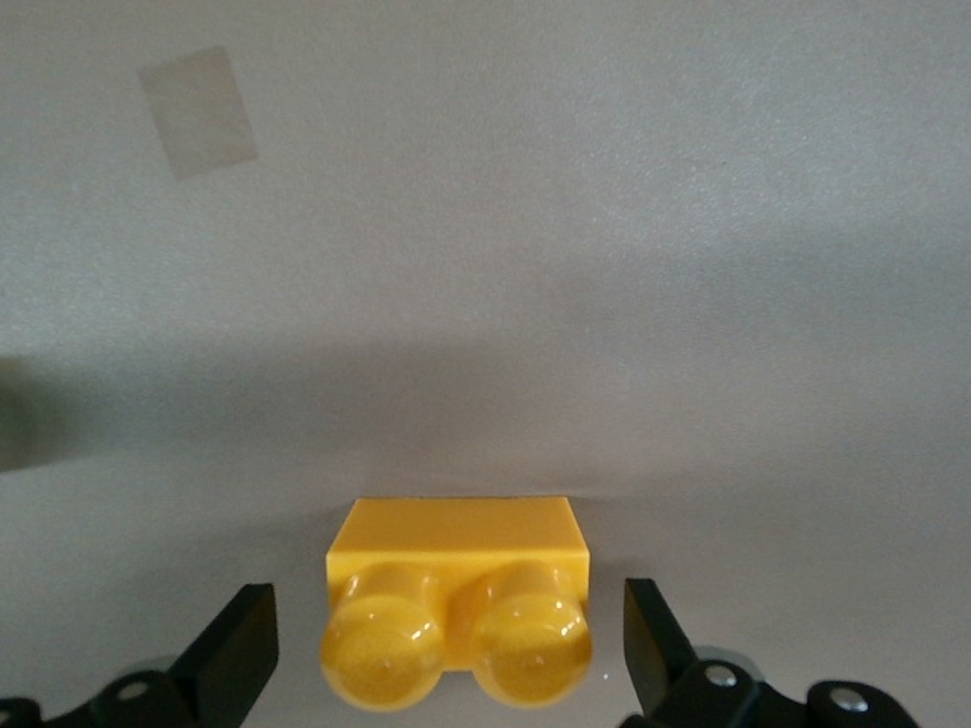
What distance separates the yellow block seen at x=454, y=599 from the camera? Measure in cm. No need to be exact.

I'd say 14 centimetres.

